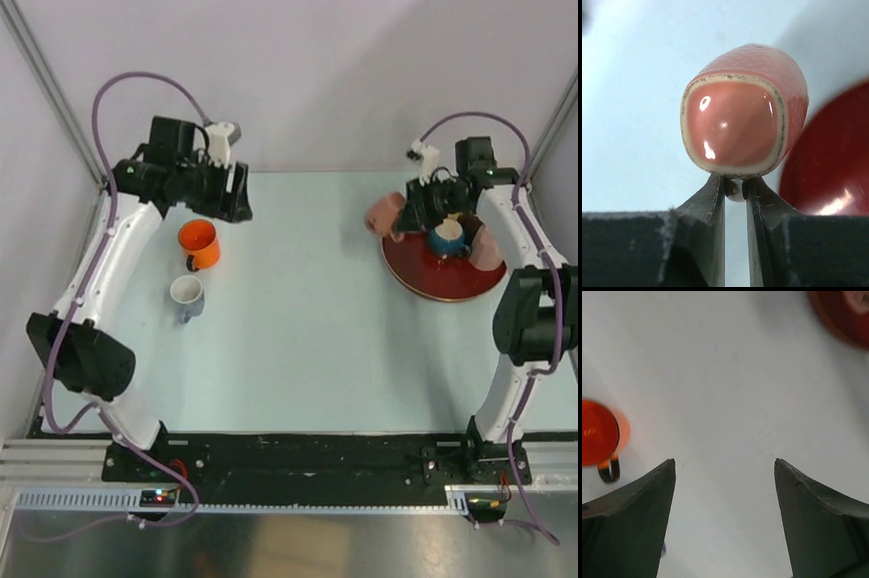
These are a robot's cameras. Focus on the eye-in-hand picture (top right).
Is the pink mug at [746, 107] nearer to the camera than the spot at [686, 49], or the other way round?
the pink mug at [746, 107]
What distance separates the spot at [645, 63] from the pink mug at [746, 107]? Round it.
35 centimeters
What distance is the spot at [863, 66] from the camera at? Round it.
26 centimeters
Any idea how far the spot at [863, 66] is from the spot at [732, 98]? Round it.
24 centimeters
